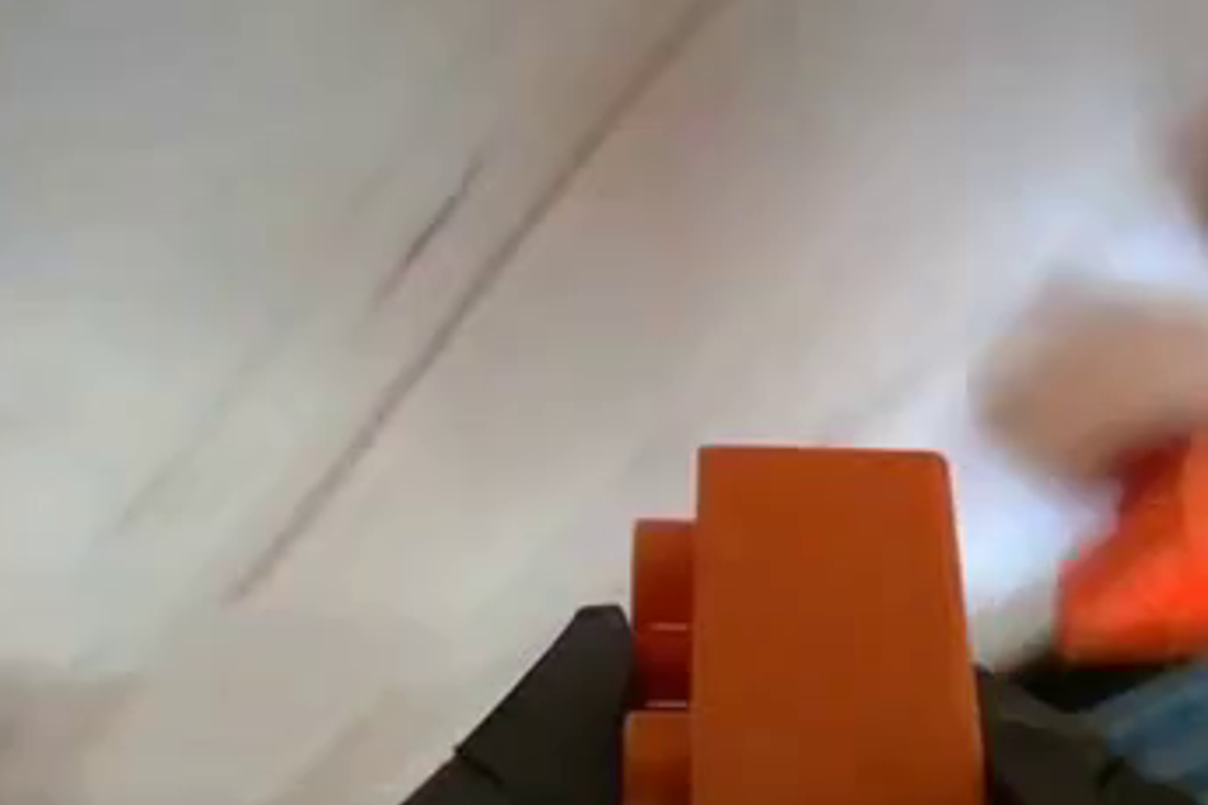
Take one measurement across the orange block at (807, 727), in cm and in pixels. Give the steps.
Real size ≈ 1.9 cm
Endpoints: (690, 740), (976, 709)
Apparent size = √((976 - 690)² + (740 - 709)²) = 288 px
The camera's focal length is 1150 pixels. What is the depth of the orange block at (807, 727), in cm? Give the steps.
Distance = focal length · real size / apparent size = 1150 · 1.9 / 288 = 7.6 cm
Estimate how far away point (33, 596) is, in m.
0.135
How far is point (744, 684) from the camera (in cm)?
7.7
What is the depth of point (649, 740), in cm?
7.7
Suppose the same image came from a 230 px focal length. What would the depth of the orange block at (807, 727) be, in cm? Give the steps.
Distance = focal length · real size / apparent size = 230 · 1.9 / 288 = 1.5 cm
